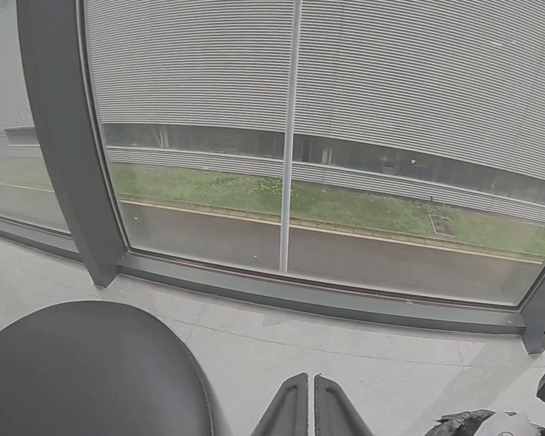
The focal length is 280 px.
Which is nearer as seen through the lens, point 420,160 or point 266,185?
point 420,160

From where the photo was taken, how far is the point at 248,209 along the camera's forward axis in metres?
0.784

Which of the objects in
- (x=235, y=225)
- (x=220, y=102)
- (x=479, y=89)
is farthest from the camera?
(x=235, y=225)

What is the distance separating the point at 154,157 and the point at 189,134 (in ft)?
0.445

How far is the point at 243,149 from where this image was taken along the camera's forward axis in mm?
697

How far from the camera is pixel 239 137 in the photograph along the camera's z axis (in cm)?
68.2

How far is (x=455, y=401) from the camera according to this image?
0.544 meters

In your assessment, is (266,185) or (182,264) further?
(182,264)

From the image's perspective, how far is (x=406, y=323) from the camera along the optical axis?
75.0 cm

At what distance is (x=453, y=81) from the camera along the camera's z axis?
49.4 centimetres

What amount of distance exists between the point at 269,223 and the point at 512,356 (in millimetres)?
852

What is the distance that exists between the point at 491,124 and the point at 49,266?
1482mm

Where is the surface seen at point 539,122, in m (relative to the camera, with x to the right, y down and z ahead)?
(0.607, -0.233, 0.468)

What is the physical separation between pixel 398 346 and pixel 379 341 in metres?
0.059

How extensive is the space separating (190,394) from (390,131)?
0.606 meters

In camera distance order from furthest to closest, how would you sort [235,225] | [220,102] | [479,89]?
[235,225] → [220,102] → [479,89]

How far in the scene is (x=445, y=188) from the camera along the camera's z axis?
2.025 ft

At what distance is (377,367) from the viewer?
2.140ft

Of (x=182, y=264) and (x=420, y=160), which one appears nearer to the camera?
(x=420, y=160)

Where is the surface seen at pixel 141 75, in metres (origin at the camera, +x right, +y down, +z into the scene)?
(-0.336, -0.356, 0.652)

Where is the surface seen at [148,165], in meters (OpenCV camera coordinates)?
(-0.357, -0.151, 0.788)

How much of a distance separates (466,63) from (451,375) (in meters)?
0.773

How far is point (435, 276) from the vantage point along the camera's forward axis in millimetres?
751
